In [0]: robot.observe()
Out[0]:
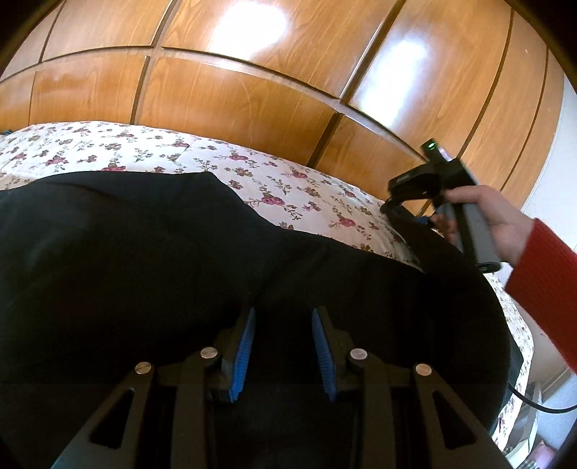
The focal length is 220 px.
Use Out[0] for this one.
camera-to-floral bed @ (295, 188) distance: 11.6in.
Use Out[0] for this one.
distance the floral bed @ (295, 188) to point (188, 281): 8.8in.
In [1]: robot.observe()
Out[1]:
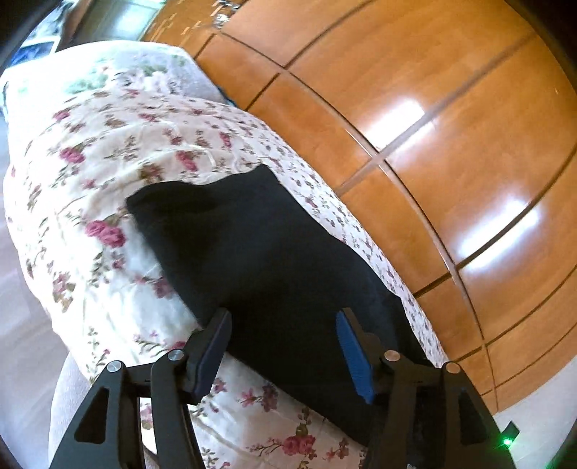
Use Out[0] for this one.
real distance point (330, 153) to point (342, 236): 10.3in.
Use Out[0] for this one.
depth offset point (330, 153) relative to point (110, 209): 12.4in.
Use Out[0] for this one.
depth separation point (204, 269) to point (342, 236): 5.0in.
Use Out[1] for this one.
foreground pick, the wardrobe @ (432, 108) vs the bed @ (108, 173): The bed.
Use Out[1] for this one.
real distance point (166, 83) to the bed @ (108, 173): 14.7in.
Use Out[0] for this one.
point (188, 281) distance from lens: 4.2in.
